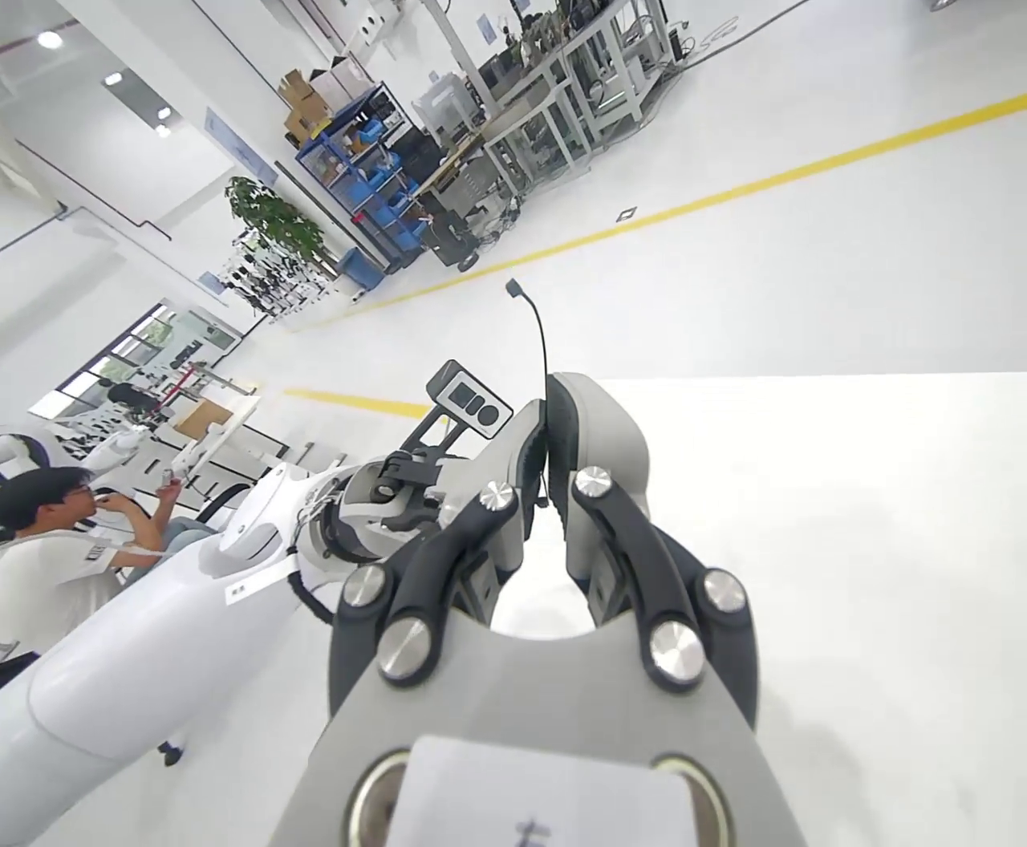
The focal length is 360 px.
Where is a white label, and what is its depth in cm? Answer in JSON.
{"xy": [483, 795], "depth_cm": 4.4}
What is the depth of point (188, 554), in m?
0.262
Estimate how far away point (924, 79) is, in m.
1.601
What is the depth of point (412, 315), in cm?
360.1
